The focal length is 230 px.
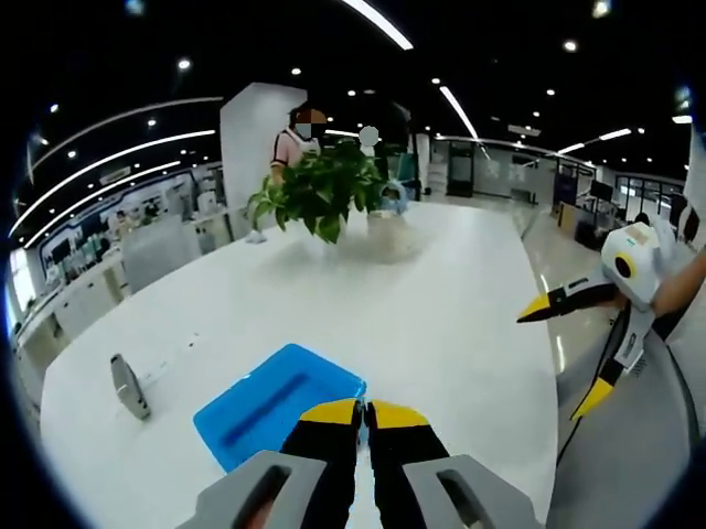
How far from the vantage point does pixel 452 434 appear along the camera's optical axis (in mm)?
207

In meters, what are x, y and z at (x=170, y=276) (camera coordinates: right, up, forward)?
(-0.738, 0.036, 0.651)

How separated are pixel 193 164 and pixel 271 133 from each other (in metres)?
2.331

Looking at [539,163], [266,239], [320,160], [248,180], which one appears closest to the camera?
[320,160]

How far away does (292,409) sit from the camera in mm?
248

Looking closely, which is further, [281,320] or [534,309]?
[281,320]

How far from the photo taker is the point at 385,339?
359mm

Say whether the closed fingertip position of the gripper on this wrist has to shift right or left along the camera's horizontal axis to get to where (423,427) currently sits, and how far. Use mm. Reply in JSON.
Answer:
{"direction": "right", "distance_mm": 19}

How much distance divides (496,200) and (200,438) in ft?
20.869

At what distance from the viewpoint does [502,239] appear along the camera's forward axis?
786 millimetres

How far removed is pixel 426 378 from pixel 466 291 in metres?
0.257

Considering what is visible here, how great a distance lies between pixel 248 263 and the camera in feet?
2.218

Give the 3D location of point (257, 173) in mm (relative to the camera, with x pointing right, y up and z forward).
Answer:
(-1432, 1488, 2594)

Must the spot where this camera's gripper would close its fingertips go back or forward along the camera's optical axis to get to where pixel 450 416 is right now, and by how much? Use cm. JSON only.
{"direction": "forward", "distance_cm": 11.4}

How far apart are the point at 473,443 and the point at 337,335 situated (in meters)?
0.263

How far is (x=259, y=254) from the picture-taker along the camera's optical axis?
2.469 feet

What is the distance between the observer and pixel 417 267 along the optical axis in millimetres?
587

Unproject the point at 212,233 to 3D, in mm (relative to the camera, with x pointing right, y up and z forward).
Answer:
(-2288, 784, 2871)

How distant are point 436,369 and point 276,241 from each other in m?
0.772

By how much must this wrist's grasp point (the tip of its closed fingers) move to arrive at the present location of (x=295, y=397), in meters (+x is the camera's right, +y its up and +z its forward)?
(-0.094, -0.085, 0.149)

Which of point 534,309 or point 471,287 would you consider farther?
point 471,287

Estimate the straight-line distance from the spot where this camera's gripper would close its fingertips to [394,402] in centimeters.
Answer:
16.7

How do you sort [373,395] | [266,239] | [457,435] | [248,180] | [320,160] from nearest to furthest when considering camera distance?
[457,435] → [373,395] → [320,160] → [266,239] → [248,180]

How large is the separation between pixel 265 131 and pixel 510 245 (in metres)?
3.060

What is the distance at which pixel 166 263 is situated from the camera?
968 millimetres

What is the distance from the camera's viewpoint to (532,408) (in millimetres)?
210

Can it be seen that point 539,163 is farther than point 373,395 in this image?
Yes
